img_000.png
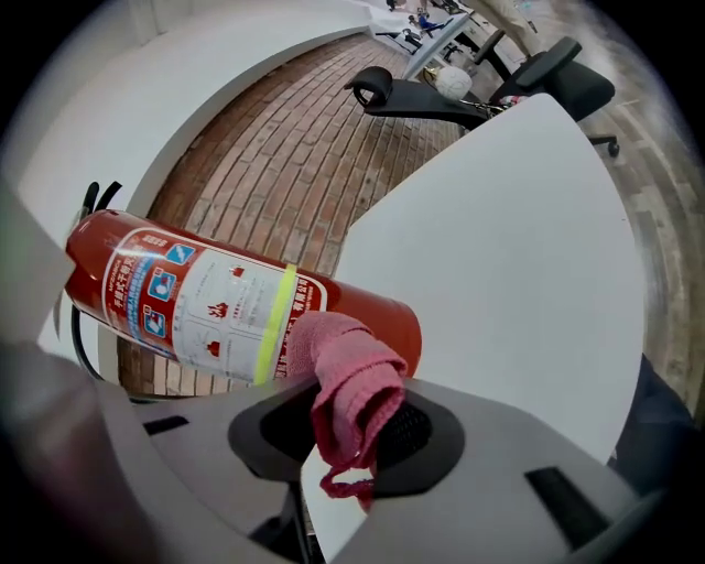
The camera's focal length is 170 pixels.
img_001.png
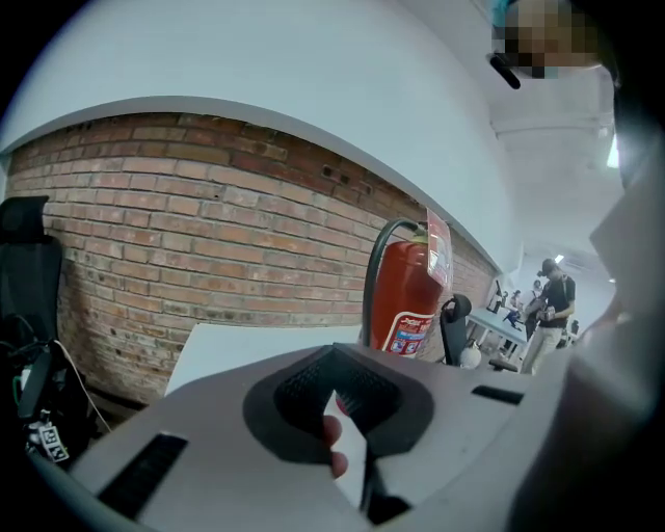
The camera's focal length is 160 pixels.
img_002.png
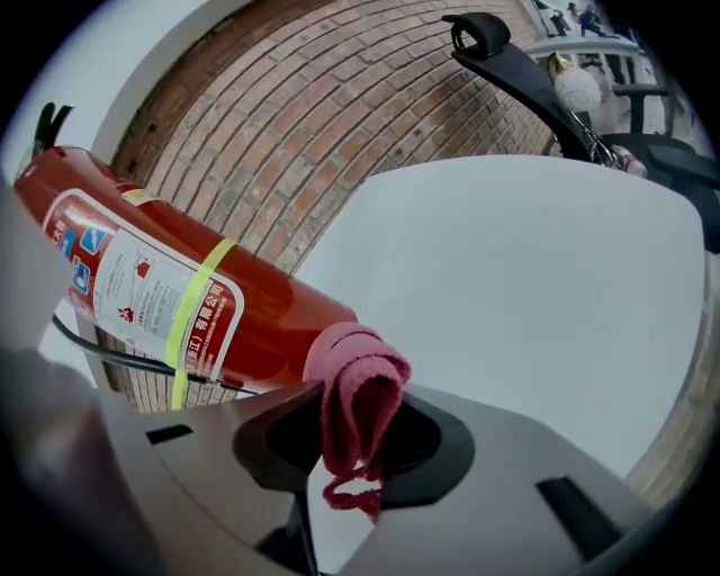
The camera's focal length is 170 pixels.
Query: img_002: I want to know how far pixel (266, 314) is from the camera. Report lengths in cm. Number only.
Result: 12.5
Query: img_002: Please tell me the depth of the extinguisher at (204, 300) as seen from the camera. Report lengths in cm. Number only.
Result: 9.6
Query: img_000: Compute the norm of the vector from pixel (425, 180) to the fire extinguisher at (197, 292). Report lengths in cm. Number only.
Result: 33.5
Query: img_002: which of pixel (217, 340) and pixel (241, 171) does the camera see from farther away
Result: pixel (241, 171)
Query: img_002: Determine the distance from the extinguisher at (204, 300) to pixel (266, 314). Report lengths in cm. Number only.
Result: 4.7
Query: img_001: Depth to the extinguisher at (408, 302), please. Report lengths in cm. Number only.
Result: 23.7
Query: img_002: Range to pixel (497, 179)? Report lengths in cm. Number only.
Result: 12.5
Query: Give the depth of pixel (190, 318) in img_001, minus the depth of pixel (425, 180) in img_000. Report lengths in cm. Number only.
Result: 19.5
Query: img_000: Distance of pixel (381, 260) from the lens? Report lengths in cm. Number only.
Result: 30.7
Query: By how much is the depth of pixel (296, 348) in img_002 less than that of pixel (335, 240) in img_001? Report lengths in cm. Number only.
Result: 48.3
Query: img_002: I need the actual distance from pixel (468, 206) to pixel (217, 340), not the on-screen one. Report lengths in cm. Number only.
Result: 24.0
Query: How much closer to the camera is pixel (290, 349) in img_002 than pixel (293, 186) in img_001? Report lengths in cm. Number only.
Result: 37.1
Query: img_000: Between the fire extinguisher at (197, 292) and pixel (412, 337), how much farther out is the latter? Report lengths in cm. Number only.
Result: 7.2
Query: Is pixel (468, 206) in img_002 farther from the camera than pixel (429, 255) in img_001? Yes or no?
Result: No
